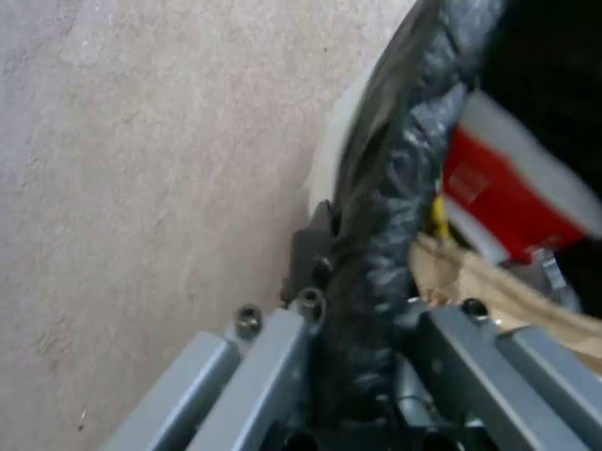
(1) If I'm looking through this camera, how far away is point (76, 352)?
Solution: 30.8 centimetres
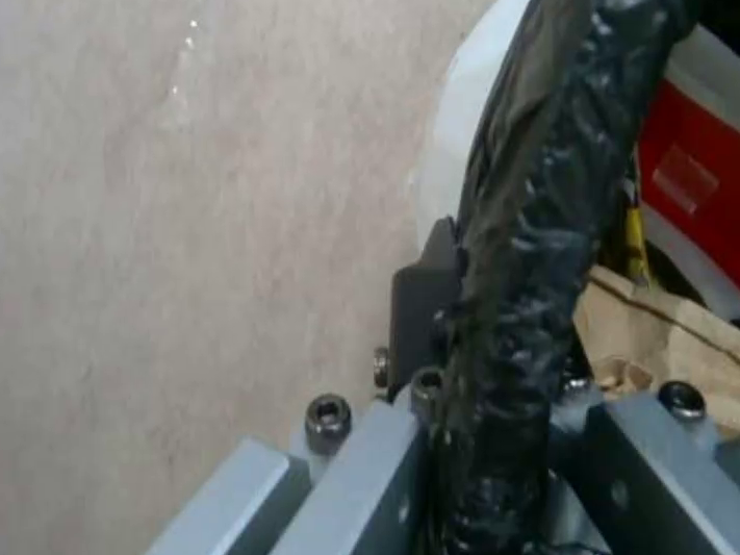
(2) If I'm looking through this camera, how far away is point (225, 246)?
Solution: 51.1 centimetres
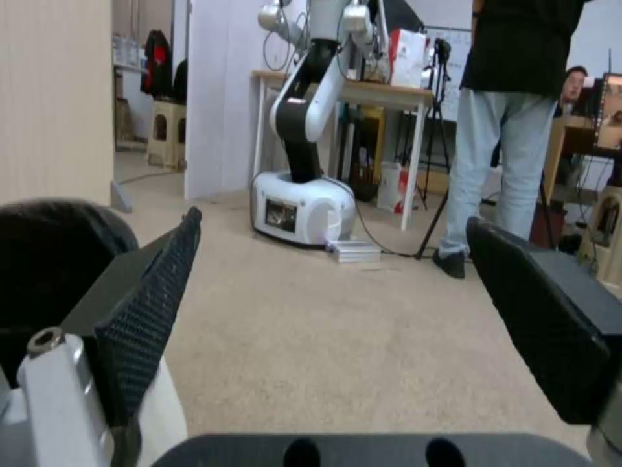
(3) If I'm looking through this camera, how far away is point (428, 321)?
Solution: 104.0 centimetres
